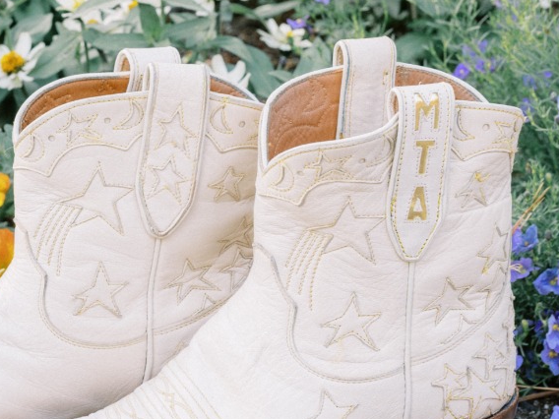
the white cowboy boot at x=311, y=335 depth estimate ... 99 centimeters
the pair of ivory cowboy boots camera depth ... 105 centimeters
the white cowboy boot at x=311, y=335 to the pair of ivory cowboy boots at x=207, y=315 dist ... 8 centimeters
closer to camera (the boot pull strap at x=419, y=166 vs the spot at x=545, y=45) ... the boot pull strap at x=419, y=166
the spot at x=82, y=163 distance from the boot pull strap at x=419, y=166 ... 17 centimeters
